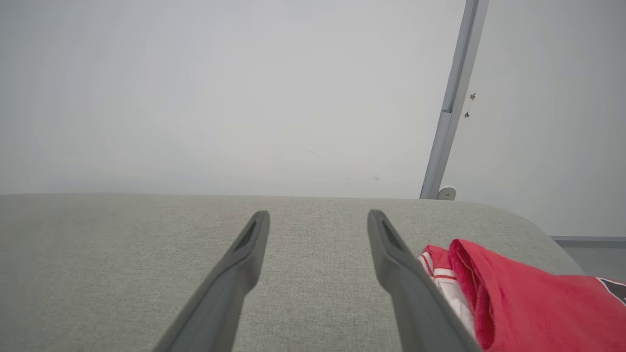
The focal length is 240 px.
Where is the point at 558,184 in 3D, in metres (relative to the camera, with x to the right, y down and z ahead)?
(0.654, 0.029, 0.618)

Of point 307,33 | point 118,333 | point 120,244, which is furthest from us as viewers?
point 307,33

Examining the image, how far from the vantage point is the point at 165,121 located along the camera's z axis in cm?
50.9

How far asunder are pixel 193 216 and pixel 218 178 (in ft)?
0.726

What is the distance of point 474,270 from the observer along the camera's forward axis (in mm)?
225

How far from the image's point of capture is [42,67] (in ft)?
1.498

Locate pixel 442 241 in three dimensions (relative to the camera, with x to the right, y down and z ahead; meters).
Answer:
(0.170, 0.088, 0.313)

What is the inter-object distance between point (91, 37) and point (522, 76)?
84.8 cm

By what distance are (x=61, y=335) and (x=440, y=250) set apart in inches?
15.28

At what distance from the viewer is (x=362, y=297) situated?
0.240 metres

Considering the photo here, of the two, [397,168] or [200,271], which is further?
[397,168]

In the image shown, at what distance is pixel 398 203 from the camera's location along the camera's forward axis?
397 mm

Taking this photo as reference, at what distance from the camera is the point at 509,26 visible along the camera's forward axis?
44.5 cm

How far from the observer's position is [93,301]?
237 millimetres

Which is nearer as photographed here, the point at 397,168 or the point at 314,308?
the point at 314,308

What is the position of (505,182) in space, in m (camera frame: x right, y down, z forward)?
(0.501, 0.022, 0.615)

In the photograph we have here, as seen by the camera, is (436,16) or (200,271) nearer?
(200,271)

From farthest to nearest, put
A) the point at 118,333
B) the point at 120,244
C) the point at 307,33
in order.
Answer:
the point at 307,33, the point at 120,244, the point at 118,333

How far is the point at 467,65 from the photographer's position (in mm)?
463

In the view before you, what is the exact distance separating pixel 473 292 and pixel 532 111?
528 millimetres

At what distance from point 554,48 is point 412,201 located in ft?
1.439

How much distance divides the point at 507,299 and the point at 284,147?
0.440 meters

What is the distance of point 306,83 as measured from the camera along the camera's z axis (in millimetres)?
470
